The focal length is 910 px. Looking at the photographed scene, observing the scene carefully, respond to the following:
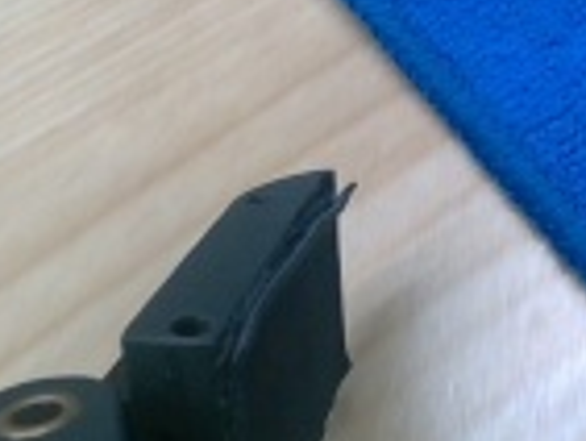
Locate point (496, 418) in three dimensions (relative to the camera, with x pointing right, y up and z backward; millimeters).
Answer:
(24, -23, -105)

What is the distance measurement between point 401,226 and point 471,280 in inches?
0.49

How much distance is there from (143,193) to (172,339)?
65 millimetres

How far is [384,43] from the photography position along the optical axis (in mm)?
132

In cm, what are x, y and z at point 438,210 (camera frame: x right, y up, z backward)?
(1.9, 0.1, -11.9)

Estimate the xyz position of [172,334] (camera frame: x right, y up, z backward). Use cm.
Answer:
(-0.8, -0.8, -7.1)

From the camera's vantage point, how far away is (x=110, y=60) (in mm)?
145

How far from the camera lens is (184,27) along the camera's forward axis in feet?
0.47

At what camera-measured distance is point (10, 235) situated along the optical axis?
0.445 ft

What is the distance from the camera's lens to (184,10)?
0.14 meters

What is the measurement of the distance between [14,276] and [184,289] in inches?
2.43

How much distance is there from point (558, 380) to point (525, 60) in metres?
0.04

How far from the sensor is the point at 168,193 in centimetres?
13.1

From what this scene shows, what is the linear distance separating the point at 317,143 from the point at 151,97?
1.07 inches

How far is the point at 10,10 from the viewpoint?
0.15 metres

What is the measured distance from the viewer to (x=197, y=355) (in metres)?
0.07

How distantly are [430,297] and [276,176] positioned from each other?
0.094 ft

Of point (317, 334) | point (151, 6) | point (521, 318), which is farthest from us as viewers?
point (151, 6)

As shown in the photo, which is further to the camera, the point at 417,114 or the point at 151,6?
the point at 151,6

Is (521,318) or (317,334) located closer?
(317,334)

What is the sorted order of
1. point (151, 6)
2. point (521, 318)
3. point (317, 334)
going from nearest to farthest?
1. point (317, 334)
2. point (521, 318)
3. point (151, 6)

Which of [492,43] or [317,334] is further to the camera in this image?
[492,43]

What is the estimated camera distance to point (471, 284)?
0.11 metres
